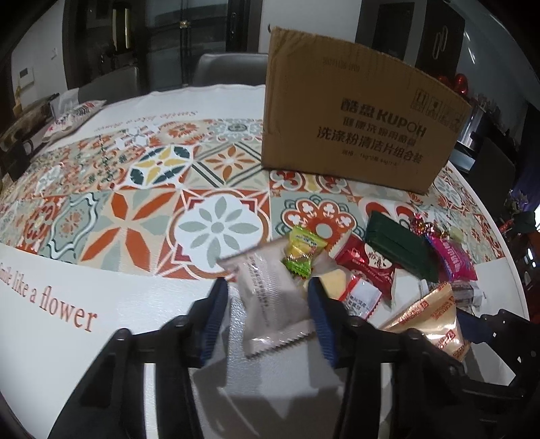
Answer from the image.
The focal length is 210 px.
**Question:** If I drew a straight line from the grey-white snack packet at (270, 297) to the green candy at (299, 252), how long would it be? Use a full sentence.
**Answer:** The grey-white snack packet at (270, 297) and the green candy at (299, 252) sit about 4.3 cm from each other.

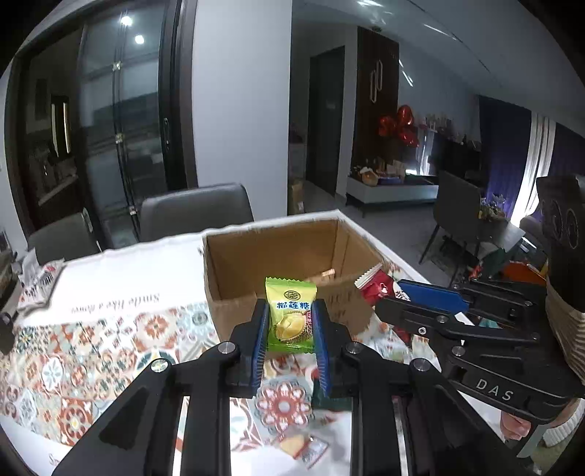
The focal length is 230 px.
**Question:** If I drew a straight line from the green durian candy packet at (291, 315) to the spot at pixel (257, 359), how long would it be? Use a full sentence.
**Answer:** The green durian candy packet at (291, 315) and the spot at pixel (257, 359) sit about 4.1 cm from each other.

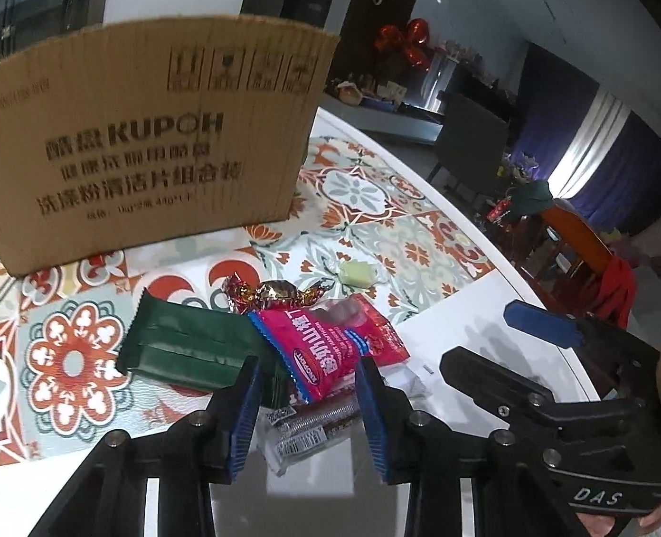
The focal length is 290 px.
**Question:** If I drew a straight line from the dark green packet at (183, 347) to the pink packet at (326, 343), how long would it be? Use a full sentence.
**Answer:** The dark green packet at (183, 347) and the pink packet at (326, 343) sit about 7.2 cm from each other.

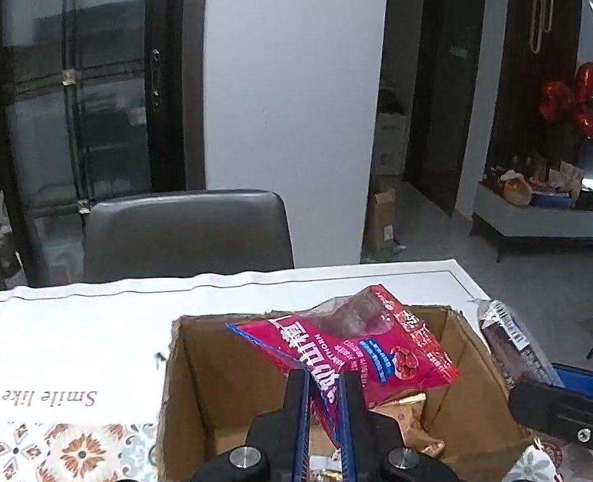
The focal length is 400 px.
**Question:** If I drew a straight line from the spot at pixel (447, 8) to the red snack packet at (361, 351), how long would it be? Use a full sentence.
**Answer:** The spot at pixel (447, 8) and the red snack packet at (361, 351) sit about 337.8 cm from each other.

